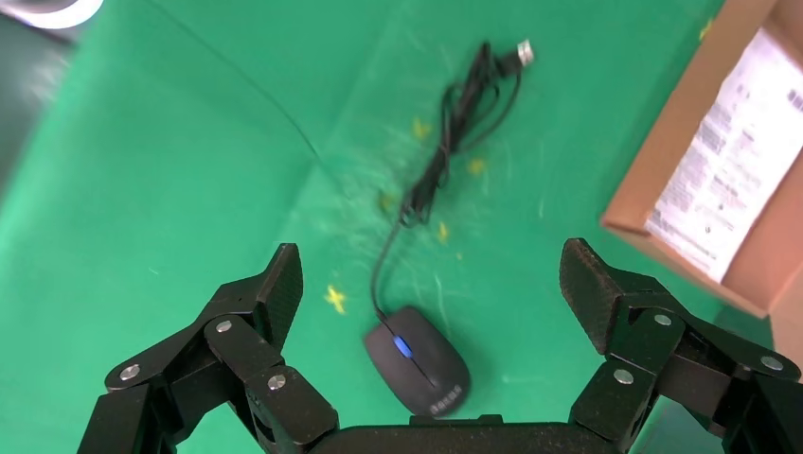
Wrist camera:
[request] Does the black mouse at (419, 363) measure wider than 10 cm across?
[reply] No.
[request] Please tell me the depth of the black mouse at (419, 363) as seen from the camera. Measure in cm.
[reply] 31.5 cm.
